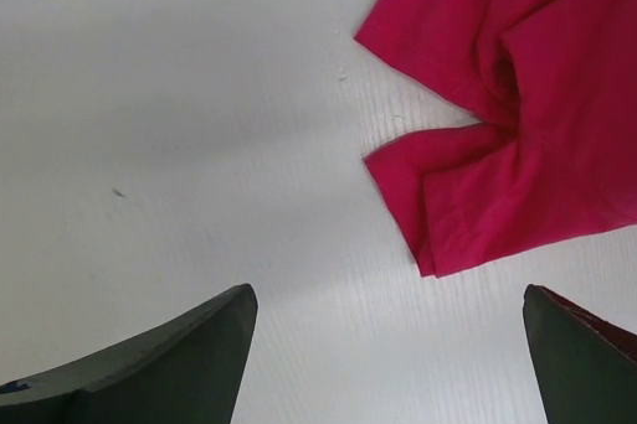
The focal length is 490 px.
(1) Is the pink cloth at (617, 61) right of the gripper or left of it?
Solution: Right.
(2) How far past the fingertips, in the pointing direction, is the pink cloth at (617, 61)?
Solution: Approx. 0.125 meters.
